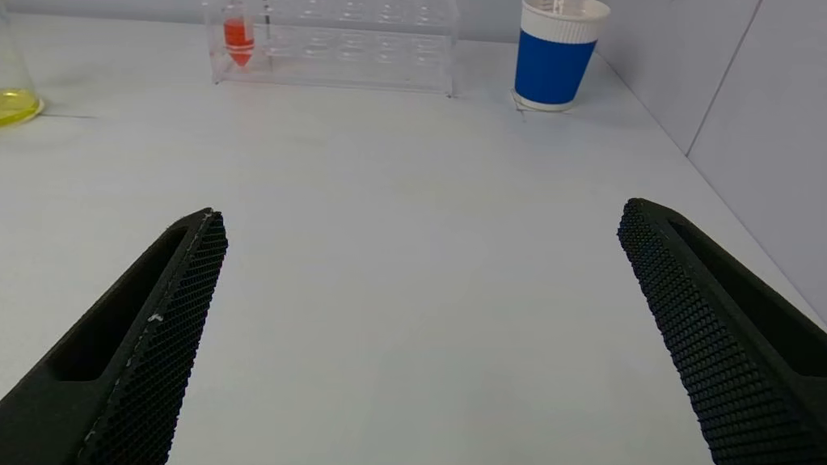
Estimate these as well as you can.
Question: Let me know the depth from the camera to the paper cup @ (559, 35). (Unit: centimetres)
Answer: about 45.0 cm

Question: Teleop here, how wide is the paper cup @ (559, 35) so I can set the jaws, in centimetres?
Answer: about 6.3 cm

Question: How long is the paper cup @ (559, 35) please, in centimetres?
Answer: about 8.9 cm

